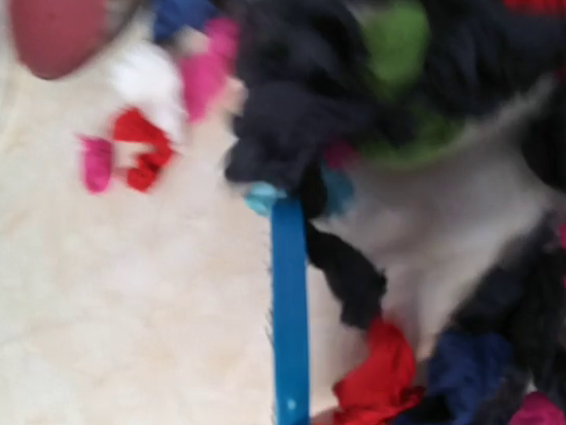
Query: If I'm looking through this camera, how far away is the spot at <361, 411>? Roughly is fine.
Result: 183mm
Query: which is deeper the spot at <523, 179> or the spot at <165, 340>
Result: The spot at <165, 340>
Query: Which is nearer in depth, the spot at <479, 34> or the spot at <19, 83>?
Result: The spot at <479, 34>
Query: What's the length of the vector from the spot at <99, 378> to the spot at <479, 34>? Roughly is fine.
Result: 272mm
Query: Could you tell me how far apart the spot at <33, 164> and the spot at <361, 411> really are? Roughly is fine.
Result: 267mm
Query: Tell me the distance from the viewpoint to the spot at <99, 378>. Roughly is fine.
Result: 296mm
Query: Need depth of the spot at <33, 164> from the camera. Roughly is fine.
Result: 331mm
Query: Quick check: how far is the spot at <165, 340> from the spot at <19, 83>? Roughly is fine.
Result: 214mm
